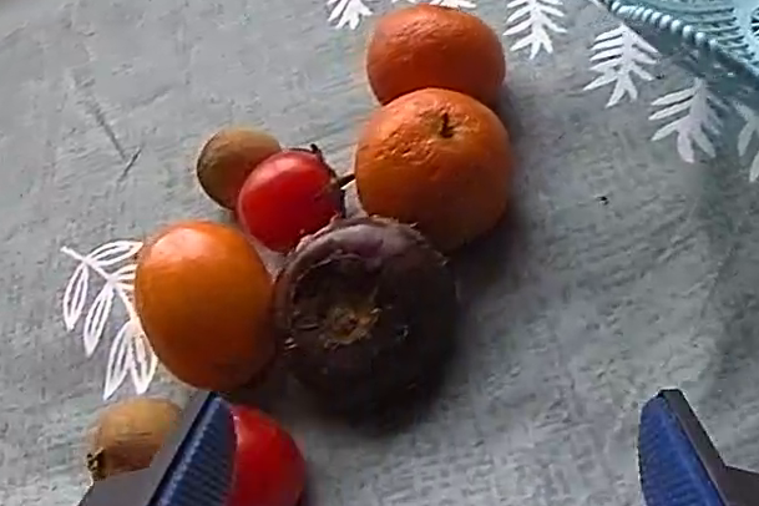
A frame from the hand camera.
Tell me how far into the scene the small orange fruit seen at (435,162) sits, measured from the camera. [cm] 17.7cm
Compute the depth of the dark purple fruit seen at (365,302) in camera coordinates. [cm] 16.5cm
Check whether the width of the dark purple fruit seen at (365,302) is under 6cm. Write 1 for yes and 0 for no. 1
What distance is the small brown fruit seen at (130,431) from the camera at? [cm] 16.0cm
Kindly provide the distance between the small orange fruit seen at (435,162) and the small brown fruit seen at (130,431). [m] 0.094m
